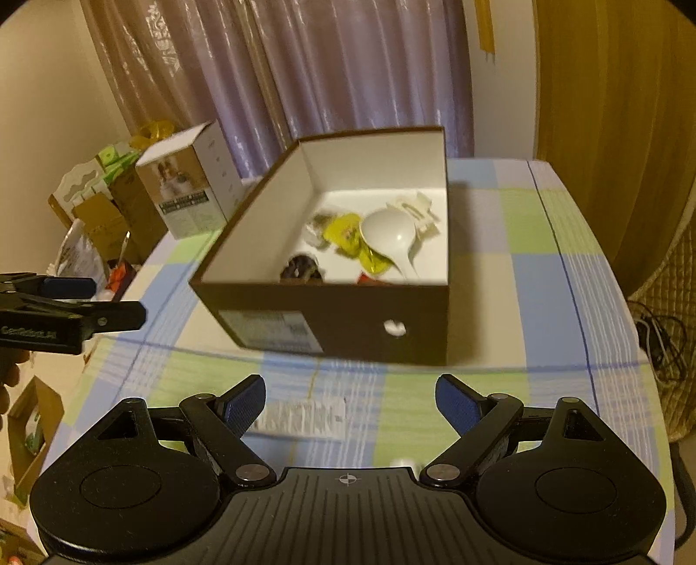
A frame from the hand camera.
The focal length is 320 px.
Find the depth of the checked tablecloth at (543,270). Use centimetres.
I'd say 35.4 centimetres.

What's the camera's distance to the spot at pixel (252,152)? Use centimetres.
It's roughly 142.4 centimetres from the lens.

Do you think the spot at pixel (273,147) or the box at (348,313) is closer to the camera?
The box at (348,313) is closest.

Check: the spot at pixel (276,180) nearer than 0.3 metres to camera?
No

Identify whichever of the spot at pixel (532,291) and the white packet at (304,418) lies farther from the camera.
That would be the spot at pixel (532,291).

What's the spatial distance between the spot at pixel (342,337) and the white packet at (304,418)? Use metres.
I get 0.086 metres.

